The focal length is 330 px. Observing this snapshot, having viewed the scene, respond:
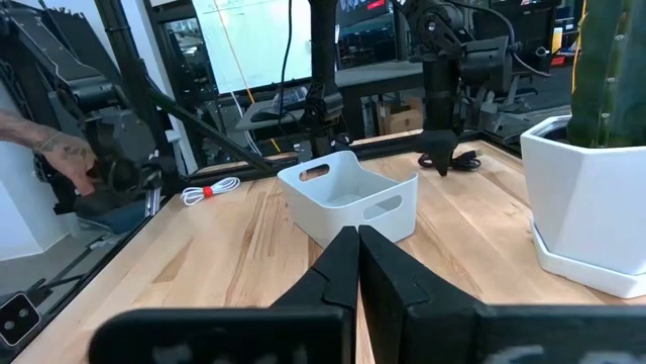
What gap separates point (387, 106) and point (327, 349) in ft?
10.259

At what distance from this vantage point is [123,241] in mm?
567

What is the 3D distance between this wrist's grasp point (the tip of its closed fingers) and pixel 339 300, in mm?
51

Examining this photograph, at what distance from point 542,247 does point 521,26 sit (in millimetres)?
2443

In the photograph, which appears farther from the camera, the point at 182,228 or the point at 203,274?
the point at 182,228

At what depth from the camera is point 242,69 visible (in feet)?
10.675

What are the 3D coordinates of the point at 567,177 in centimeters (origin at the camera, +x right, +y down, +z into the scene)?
(20.5, -0.4, 27.7)

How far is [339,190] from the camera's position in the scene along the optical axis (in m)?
0.553

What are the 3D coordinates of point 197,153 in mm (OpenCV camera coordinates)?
(-1469, -331, 3650)

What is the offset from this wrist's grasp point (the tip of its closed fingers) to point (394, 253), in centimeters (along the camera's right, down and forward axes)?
(0.6, -0.1, -2.8)

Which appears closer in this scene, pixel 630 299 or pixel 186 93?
pixel 630 299

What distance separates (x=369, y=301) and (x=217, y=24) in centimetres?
358.6

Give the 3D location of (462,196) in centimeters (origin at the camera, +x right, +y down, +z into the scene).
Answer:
(21.3, 2.2, 51.4)

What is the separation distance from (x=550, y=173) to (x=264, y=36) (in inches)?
127.35

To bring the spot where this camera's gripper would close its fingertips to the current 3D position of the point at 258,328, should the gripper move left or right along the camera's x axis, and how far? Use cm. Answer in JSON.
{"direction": "left", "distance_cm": 1.8}

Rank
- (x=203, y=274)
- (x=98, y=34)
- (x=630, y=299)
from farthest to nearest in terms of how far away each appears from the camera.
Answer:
(x=98, y=34), (x=203, y=274), (x=630, y=299)

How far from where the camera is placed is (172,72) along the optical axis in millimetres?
3546

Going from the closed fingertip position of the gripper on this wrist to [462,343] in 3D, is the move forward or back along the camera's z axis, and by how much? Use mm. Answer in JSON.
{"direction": "back", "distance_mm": 70}

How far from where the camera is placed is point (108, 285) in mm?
444

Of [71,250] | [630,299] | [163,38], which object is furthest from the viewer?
[163,38]

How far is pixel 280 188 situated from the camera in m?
0.679

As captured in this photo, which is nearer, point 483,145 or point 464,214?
point 464,214

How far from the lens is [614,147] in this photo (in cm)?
27.5

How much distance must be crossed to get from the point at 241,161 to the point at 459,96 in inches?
21.14

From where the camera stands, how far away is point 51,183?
74.1 cm

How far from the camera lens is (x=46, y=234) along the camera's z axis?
2.721 meters

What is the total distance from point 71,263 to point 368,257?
10.045 ft
